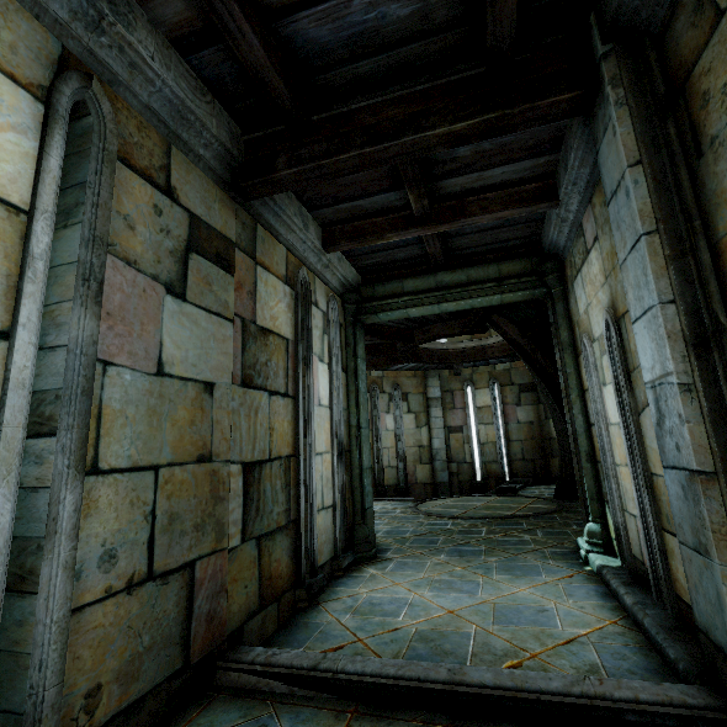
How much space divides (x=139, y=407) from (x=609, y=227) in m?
3.97

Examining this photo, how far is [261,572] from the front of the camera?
3445 millimetres

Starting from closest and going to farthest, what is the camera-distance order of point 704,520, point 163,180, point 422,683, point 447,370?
point 704,520
point 422,683
point 163,180
point 447,370

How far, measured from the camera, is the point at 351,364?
6.14 m

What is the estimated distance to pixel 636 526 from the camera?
3736mm

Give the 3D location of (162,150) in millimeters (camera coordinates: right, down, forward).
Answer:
(-1455, -1536, 2834)

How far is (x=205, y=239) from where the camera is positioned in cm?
319

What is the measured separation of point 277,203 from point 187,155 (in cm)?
116

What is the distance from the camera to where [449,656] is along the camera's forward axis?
9.66 ft

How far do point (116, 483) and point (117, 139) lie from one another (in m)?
2.06

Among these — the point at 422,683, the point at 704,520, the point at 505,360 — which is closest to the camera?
the point at 704,520

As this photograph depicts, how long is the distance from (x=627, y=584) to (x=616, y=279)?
284 cm

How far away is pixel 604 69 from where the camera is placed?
8.48ft

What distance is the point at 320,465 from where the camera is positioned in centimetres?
483

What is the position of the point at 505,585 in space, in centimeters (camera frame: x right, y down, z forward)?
(153, 238, 426)

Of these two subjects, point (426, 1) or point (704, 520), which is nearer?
point (704, 520)

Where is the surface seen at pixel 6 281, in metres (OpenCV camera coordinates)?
(-1.63, -0.38, 1.82)

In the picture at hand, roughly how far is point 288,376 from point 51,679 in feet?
9.37

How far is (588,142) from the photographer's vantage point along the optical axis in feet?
11.1

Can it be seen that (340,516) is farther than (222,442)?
Yes

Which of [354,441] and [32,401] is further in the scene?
[354,441]

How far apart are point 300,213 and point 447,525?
607cm

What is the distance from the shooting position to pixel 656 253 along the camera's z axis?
89.8 inches
